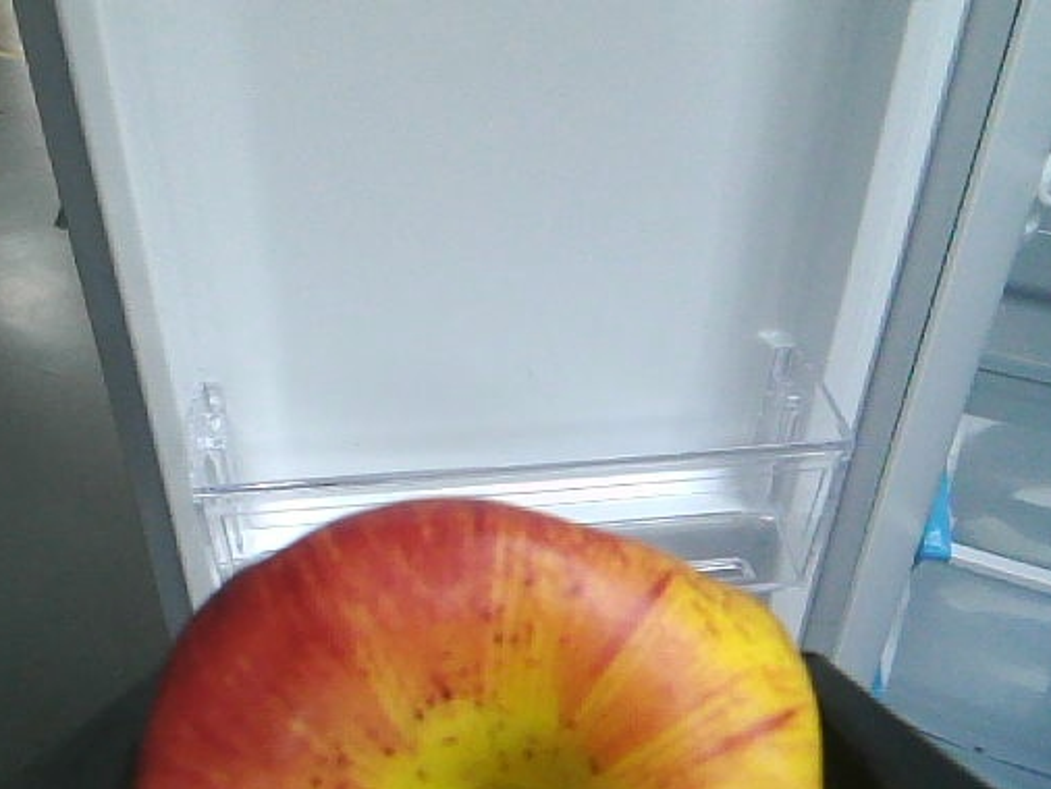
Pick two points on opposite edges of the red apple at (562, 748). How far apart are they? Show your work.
Physical span ≈ 5.7 cm
Endpoints: (144, 748), (817, 748)
Apparent span = 817 - 144 = 673 px
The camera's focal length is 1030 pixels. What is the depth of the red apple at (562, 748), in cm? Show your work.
Depth = focal length × physical span / apparent span = 1030 × 5.7 / 673 = 8.7 cm
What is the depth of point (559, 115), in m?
0.426
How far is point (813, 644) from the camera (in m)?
0.558
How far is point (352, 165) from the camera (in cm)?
42.4
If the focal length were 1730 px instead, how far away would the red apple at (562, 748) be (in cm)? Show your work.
Depth = focal length × physical span / apparent span = 1730 × 5.7 / 673 = 14.7 cm
